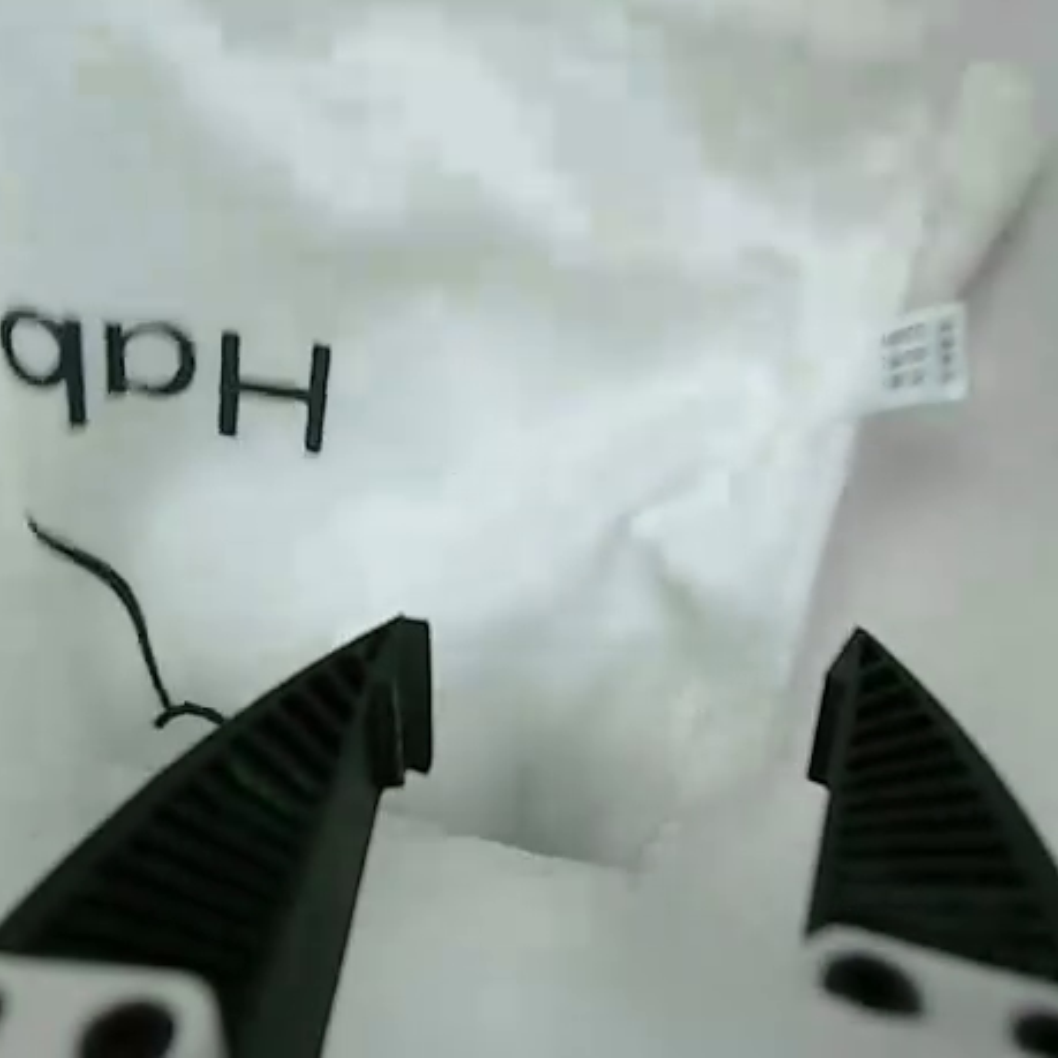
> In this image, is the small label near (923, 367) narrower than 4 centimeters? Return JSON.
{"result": true}
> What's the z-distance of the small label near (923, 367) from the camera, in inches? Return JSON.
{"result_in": 7.0}
